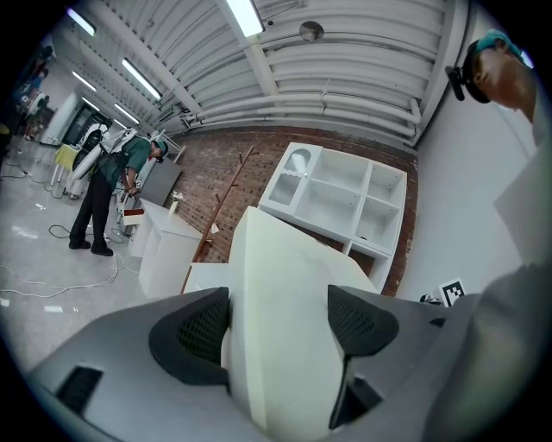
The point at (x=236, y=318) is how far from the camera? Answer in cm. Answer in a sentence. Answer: In this image, the depth of the point at (x=236, y=318) is roughly 6.5 centimetres.
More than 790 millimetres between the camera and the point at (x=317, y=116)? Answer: yes
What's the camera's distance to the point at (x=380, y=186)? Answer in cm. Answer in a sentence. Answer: The camera sees the point at (x=380, y=186) at a depth of 98.4 centimetres.
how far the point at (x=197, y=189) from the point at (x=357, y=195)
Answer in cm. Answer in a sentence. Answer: Between the point at (x=197, y=189) and the point at (x=357, y=195), the distance is 208.3 centimetres.
